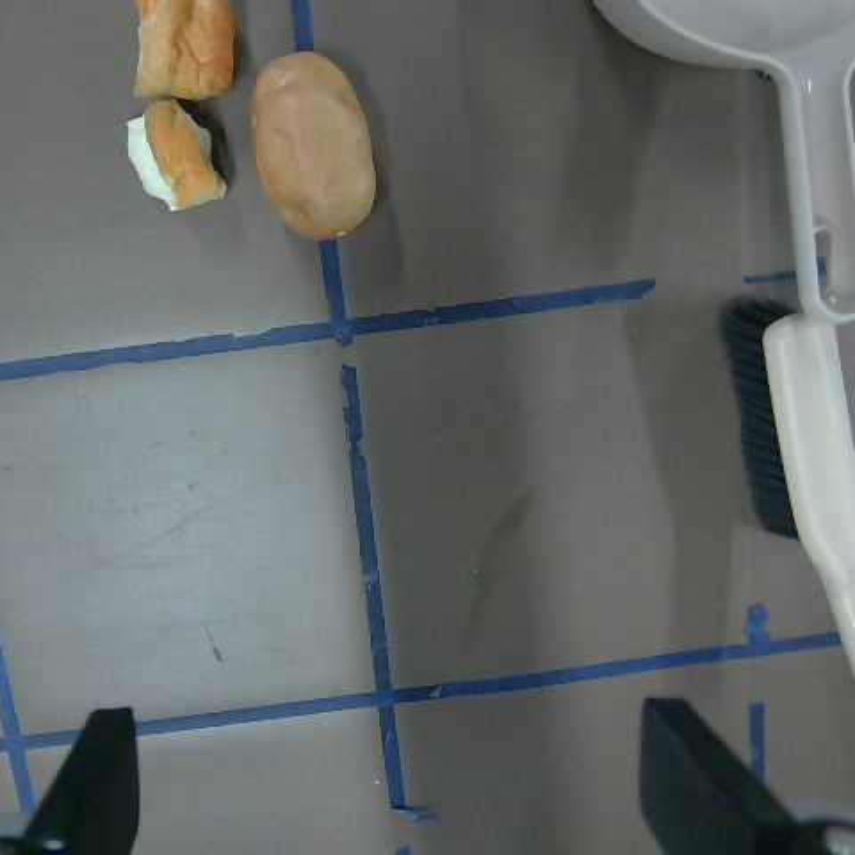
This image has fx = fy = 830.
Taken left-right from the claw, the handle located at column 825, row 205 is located 0.232 meters right.
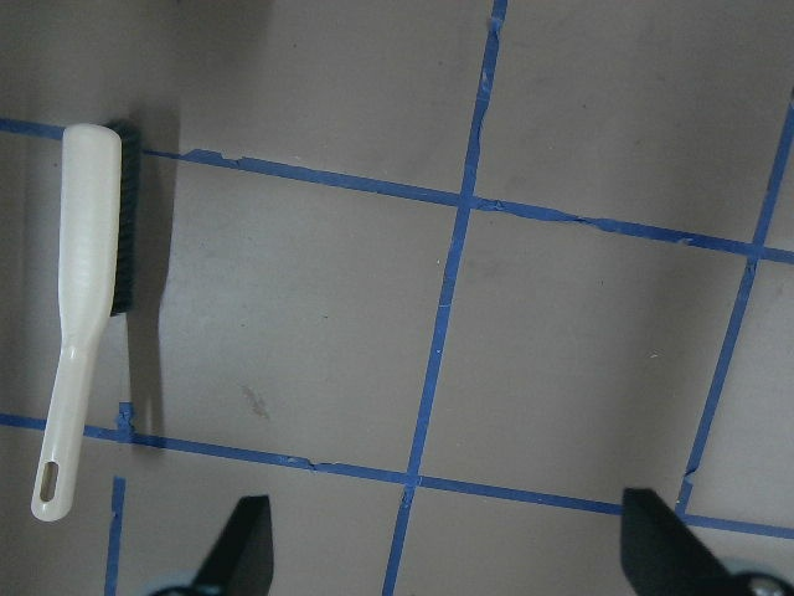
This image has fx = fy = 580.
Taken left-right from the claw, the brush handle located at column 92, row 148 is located 0.222 meters left.
